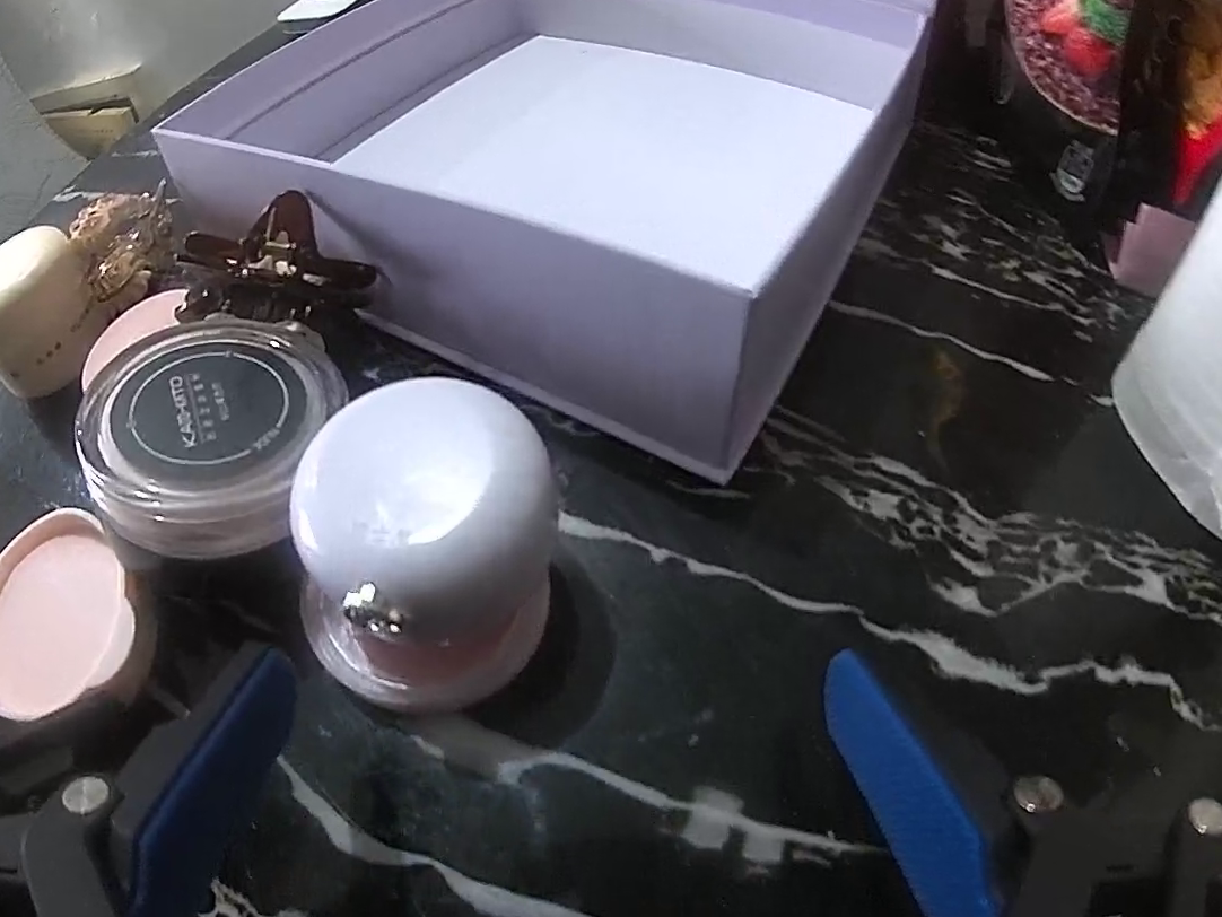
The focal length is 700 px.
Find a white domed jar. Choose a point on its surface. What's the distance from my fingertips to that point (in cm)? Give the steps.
Where the fingertips would meet: at (564, 643), depth ≈ 12.9 cm
White domed jar: at (424, 531), depth ≈ 11.1 cm
Ahead = object depth - fingertip depth = 11.1 - 12.9 = -1.8 cm
Right of the fingertips ≈ -2.3 cm
Down from the fingertips ≈ -2.4 cm
Straight-line distance = sqrt(ahead^2 + right^2 + down^2) = sqrt((-1.8)^2 + (-2.3)^2 + (-2.4)^2) = 3.8 cm
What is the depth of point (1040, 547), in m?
0.147
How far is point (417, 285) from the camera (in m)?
0.179
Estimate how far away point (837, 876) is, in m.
0.111
